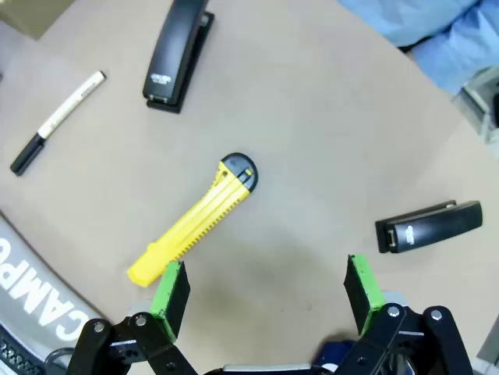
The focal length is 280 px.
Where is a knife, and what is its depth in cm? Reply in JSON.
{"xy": [195, 221], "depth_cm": 23.1}
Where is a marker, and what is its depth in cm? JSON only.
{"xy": [58, 121], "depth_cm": 23.2}
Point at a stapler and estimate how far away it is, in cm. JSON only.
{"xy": [178, 55], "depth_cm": 21.2}
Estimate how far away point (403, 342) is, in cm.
8.2
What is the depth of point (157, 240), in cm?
23.7
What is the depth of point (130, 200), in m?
0.238
